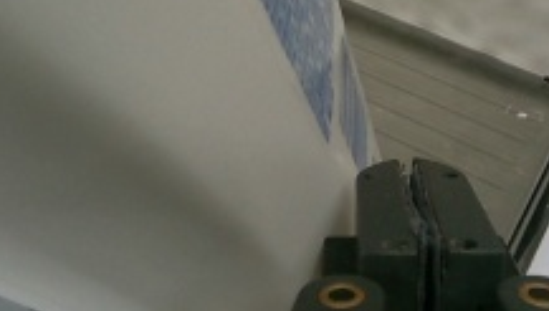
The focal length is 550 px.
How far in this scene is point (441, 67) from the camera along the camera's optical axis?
203mm

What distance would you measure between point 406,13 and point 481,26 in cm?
3.2

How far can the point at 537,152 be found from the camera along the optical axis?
0.584 feet

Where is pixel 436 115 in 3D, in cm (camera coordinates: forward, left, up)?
(19.3, -5.9, 1.5)

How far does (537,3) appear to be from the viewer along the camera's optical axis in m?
0.170

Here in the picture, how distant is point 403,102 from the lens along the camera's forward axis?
19.8cm

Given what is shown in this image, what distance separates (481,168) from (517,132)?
0.76 inches

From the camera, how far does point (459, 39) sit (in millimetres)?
204

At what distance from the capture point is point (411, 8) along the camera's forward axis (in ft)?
0.681

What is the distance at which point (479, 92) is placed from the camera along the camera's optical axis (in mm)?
194

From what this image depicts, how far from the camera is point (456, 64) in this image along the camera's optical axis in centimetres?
20.1

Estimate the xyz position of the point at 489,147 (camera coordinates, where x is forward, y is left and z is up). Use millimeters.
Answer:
(183, -75, 3)

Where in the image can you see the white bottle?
[79,84]
